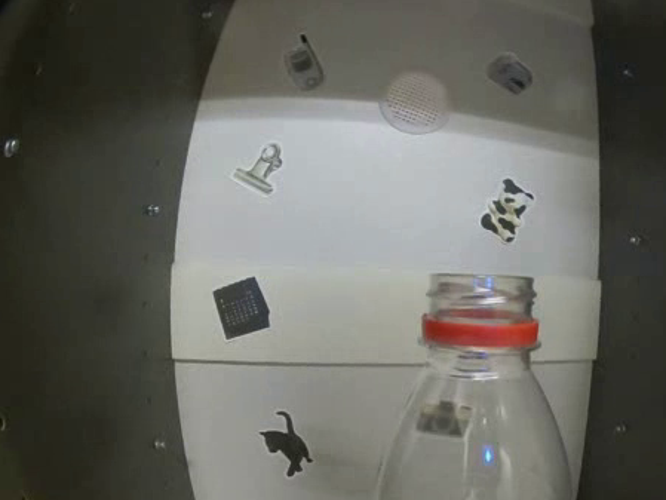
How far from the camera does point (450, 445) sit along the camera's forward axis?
3.91 inches

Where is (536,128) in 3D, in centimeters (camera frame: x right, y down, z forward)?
(15.6, -11.7, 34.7)

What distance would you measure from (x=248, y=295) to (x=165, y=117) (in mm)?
147

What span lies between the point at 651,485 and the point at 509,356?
0.254 metres

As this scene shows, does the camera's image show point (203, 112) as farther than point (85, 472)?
Yes

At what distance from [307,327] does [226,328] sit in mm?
56

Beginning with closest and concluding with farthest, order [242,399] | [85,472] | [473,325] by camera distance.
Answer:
[473,325]
[85,472]
[242,399]

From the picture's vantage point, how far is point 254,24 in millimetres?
349

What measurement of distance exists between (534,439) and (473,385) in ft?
0.073

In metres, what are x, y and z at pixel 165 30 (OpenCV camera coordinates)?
(-0.118, -0.159, 0.258)

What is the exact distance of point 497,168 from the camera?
339 mm

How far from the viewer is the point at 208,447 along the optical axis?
302 millimetres

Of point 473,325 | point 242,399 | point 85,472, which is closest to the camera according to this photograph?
point 473,325

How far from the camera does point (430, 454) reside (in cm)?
10.1

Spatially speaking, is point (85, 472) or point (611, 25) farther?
point (611, 25)

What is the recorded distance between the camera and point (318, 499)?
0.297m

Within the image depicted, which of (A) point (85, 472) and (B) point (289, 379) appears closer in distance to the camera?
(A) point (85, 472)

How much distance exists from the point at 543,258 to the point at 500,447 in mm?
268

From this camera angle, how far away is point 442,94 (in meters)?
0.346

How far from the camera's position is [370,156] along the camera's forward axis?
0.335 meters

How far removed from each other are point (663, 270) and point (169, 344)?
340 mm

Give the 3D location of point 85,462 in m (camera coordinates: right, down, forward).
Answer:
(-0.128, 0.103, 0.183)

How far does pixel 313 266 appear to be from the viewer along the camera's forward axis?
321 millimetres
